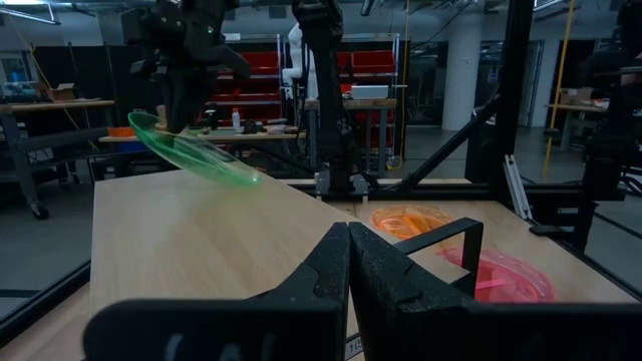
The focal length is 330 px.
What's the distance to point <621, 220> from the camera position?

2.62 m

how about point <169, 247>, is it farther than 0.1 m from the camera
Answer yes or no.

yes

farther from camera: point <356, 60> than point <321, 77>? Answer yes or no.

yes

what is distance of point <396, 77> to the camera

3.23 m

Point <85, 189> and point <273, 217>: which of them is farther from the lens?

point <85, 189>

